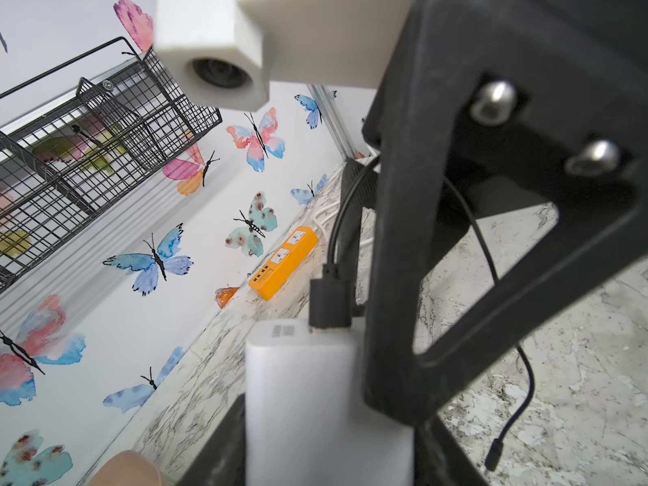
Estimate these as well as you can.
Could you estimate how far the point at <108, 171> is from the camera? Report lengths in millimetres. 442 millimetres
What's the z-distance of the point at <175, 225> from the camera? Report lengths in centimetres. 54.2 centimetres
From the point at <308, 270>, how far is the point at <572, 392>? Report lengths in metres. 0.369 metres
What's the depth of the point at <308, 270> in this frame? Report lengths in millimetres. 503 millimetres
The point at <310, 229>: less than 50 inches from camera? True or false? True
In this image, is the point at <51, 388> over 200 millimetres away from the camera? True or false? True
